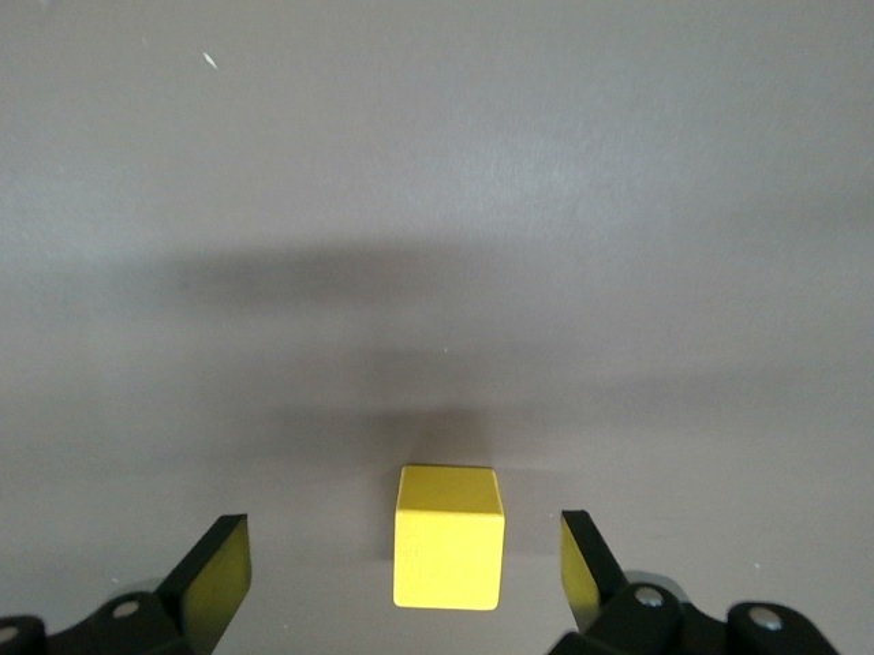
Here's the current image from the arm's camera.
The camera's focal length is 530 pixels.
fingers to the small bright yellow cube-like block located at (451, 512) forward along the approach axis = 0.06 meters
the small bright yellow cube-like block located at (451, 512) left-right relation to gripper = right
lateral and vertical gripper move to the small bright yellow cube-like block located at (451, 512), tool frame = right by 0.02 meters / down by 0.03 meters
